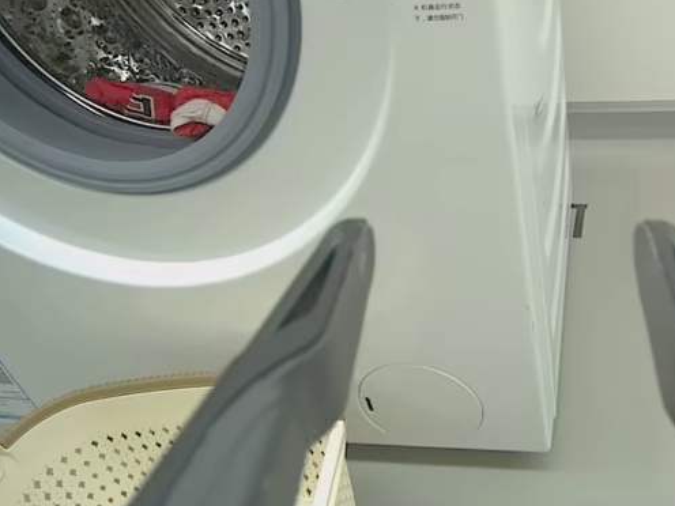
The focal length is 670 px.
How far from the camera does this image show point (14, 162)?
54.4 cm

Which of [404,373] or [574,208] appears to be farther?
[574,208]

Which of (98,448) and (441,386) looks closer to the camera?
(441,386)

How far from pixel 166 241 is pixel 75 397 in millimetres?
148

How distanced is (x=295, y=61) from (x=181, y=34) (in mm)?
450

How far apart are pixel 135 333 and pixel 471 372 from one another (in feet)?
0.908

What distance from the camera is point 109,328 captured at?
1.984 feet

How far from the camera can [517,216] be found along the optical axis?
1.357ft

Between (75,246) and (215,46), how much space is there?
0.345m

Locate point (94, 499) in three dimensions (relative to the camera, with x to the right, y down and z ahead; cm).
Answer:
(-19.5, 20.1, 62.5)

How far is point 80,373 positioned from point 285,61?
1.248 ft

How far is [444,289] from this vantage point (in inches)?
18.53

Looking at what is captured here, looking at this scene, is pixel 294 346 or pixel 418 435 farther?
pixel 418 435

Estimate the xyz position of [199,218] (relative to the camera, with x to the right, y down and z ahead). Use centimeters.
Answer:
(-9.9, -2.7, 52.3)

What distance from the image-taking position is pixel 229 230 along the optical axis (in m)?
0.520

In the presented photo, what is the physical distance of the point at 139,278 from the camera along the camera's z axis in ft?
1.837

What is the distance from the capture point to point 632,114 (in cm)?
101.3

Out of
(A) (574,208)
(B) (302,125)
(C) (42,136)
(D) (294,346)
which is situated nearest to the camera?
(D) (294,346)

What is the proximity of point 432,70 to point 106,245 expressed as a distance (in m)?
0.317

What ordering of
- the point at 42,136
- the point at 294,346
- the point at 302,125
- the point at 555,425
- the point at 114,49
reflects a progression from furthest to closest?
the point at 114,49, the point at 555,425, the point at 42,136, the point at 302,125, the point at 294,346

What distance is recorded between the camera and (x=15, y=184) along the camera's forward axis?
55.7 centimetres

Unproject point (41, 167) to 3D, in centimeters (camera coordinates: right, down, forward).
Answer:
(-21.2, -6.4, 53.4)

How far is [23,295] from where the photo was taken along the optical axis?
1.990 feet
